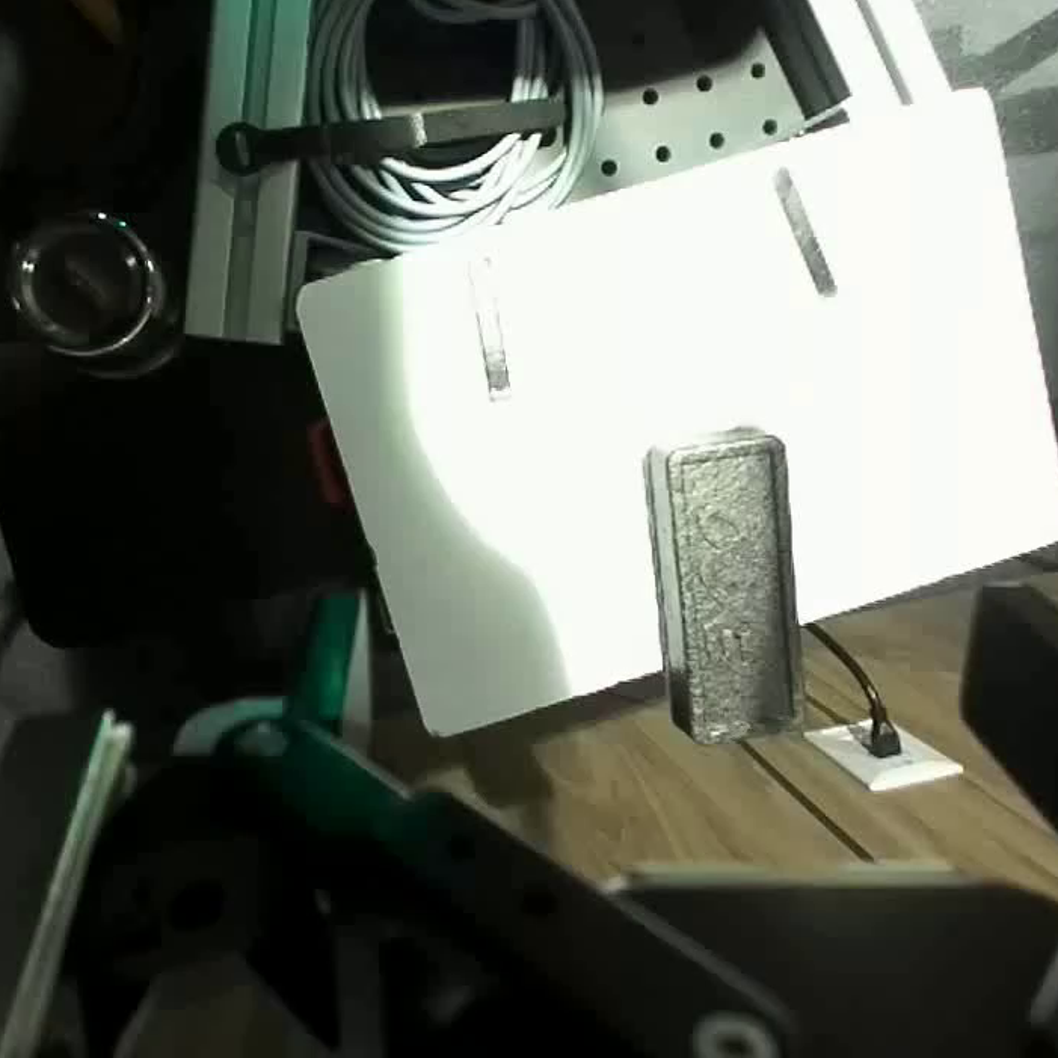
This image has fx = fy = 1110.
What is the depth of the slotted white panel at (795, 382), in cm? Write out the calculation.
Actual span: about 29.7 cm
Edges: (359, 515), (1031, 311)
Apparent span = sqrt((1031 - 359)^2 + (515 - 311)^2) = 702 px
Depth = focal length * actual span / apparent span = 1110 * 29.7 / 702 = 47.0 cm
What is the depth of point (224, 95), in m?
0.434
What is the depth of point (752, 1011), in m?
0.072
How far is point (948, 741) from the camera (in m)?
1.059
